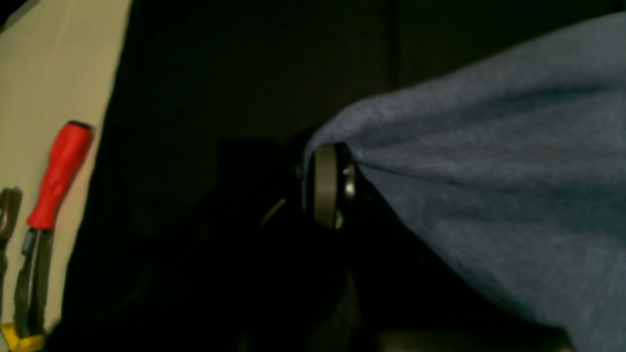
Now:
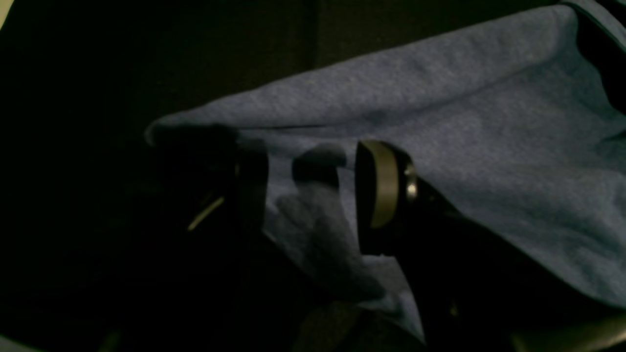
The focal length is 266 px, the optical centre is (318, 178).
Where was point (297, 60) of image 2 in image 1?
[387, 69]
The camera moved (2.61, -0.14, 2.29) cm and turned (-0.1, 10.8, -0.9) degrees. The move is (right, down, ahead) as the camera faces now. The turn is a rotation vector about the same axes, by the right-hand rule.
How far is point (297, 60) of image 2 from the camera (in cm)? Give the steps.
In image 1: (387, 69)
Lens distortion: small
Corrected for the turn = (387, 69) rotated by (0.1, -10.8, 0.9) degrees = (337, 72)
Shift in x = 337 − 297 = 40 px
Pixels from centre = 337 − 318 = 19 px
Depth = (focal length × move right − pixels from centre × move ahead) ÷ shift = (266 × 2.61 − 19 × 2.29) ÷ 40 = (694.26 − 43.51) ÷ 40 = 650.75 ÷ 40 = 16.3 cm
